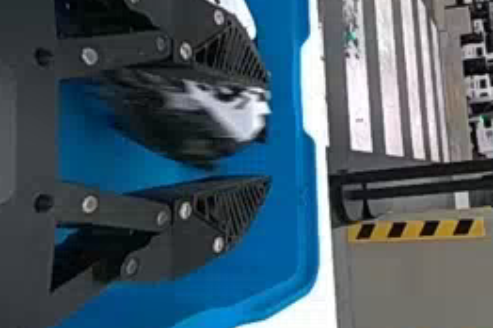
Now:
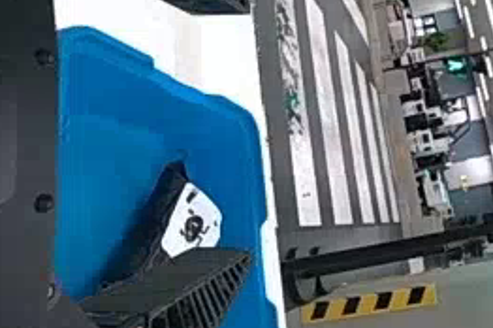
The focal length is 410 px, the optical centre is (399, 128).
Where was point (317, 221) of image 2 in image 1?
[368, 148]
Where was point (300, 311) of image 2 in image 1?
[346, 230]
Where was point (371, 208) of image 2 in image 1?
[422, 144]
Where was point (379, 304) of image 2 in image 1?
[424, 231]
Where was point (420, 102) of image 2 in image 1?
[481, 46]
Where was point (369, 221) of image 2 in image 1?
[420, 157]
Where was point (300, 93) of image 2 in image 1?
[359, 17]
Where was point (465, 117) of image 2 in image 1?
out of view
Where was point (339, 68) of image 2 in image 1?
out of view
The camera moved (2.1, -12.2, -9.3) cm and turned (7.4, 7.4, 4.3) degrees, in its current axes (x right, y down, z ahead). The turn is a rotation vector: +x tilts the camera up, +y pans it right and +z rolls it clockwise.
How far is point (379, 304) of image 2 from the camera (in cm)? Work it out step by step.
Match in image 1: (424, 231)
Lens distortion: small
With the camera's turn undone = (424, 231) rotated by (-7.4, -7.4, -4.3) degrees = (381, 289)
Shift in y = 289 − 304 = -15 px
Pixels from centre = 289 − 128 = 161 px
Depth = (focal length × move down − pixels from centre × move ahead) / shift = (410 × (-12.2) − 161 × (-9.3)) / (-15) = (-5002 − (-1497.3)) / (-15) = -3504.7 / (-15) = 233.6 cm
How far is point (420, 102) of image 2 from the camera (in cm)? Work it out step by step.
Match in image 1: (481, 46)
Lens distortion: small
With the camera's turn undone = (481, 46) rotated by (-7.4, -7.4, -4.3) degrees = (422, 97)
Shift in y = 97 − 102 = -5 px, too small to triangulate
Estimated depth ≈ 854.4 cm
